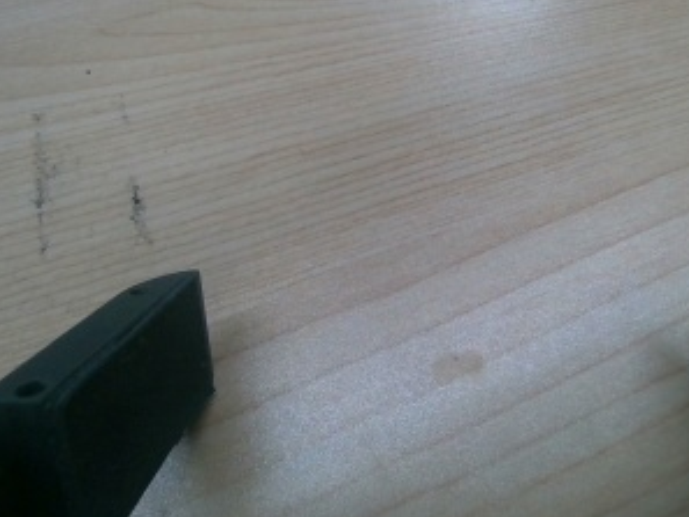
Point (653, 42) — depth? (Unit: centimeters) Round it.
~13 centimeters
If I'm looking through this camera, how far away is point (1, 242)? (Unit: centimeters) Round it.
~12 centimeters
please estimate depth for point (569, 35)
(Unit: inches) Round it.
~5 inches
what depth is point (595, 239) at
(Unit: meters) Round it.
~0.11 meters
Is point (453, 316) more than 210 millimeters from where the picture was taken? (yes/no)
no
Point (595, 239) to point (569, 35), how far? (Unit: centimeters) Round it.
~6 centimeters
